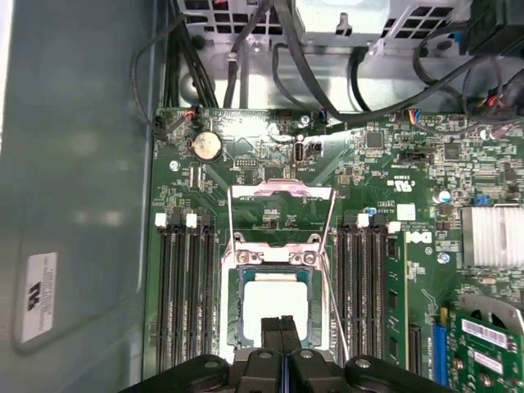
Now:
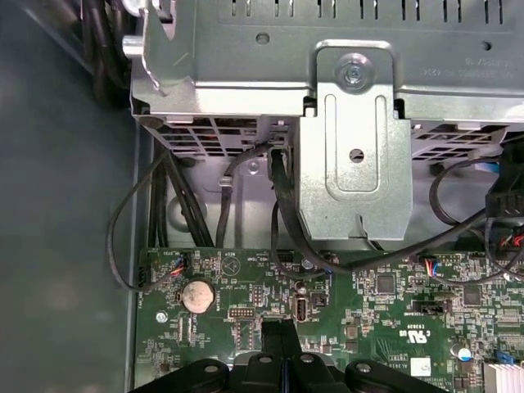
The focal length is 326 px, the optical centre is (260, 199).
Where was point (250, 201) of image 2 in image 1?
[253, 75]
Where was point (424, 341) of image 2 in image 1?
[409, 189]
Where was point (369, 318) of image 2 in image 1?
[360, 169]
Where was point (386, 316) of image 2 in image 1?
[375, 168]
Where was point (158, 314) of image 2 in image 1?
[171, 163]
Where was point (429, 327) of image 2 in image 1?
[414, 177]
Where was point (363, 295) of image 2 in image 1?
[354, 150]
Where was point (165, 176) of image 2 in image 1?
[178, 54]
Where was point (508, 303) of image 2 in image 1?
[484, 158]
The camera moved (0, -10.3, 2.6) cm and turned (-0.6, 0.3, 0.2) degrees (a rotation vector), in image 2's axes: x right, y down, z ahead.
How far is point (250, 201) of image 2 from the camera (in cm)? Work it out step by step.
Match in image 1: (253, 75)
Lens distortion: small
With the camera's turn undone = (253, 75) rotated by (0.6, -0.3, -0.2) degrees = (251, 71)
Parallax in y = 71 - 201 = -130 px
Pixels from centre = 71 - 199 = -128 px
Depth = (focal length × move down - pixels from centre × move ahead) / parallax = (326 × (-10.3) - (-128) × 2.6) / (-130) = (-3357.8 - (-332.8)) / (-130) = -3025 / (-130) = 23.3 cm
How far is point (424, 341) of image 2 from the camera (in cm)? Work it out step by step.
Match in image 1: (409, 189)
Lens distortion: small
With the camera's turn undone = (409, 189) rotated by (0.6, -0.3, -0.2) degrees = (407, 185)
Parallax in y = 185 - 341 = -156 px
Pixels from centre = 185 - 199 = -14 px
Depth = (focal length × move down - pixels from centre × move ahead) / parallax = (326 × (-10.3) - (-14) × 2.6) / (-156) = (-3357.8 - (-36.4)) / (-156) = -3321.4 / (-156) = 21.3 cm
